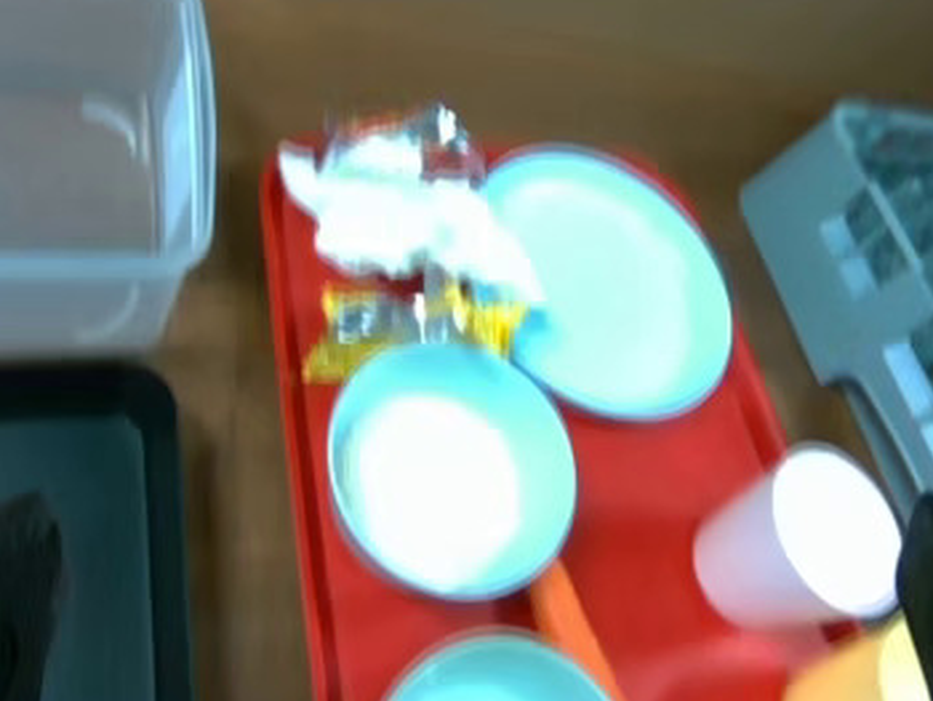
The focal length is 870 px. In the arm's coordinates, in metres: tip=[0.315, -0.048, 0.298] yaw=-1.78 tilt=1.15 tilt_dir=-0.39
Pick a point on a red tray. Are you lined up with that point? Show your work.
Red tray: at (667, 467)
Going straight down, the gripper lands: below the picture
Gap right in the picture ≈ 0.236 m
Gap up in the picture ≈ 0.163 m
Picture right, in the arm's axes = (cos(yaw), sin(yaw)) = (cos(-1.78), sin(-1.78)) = (-0.208, -0.978)
Picture up, in the arm's axes = (-sin(yaw), cos(yaw)) = (0.978, -0.208)
Move = gap right × picture right + gap up × picture up = 0.236 × (-0.208, -0.978) + 0.163 × (0.978, -0.208) = (0.110, -0.265) m
Goal = tip + move = (0.315, -0.048) + (0.110, -0.265) = (0.425, -0.313) m
Distance to move = √(0.110² + (-0.265)²) = 0.287 m
Lined up (within 0.02 m)? 0.287 ≥ 0.02, so no
